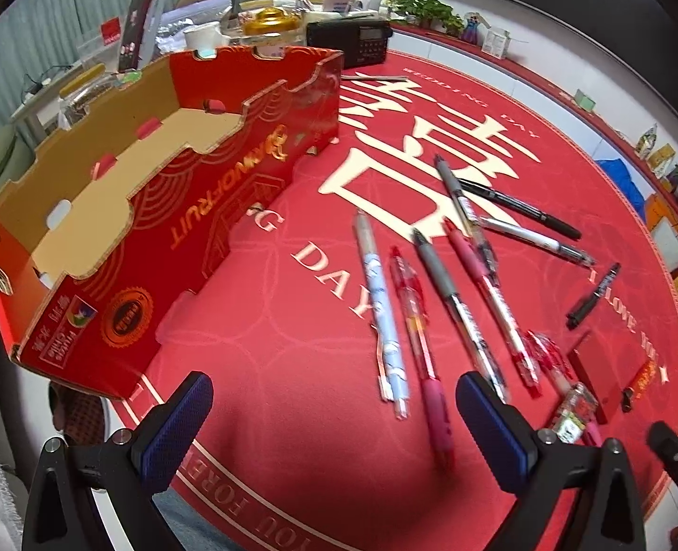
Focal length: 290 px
sensor-to-point (285, 302) distance = 17 cm
sensor-to-point (358, 344) distance = 16 cm
sensor-to-point (336, 387) distance = 15 cm
sensor-to-point (208, 126) distance = 28 cm
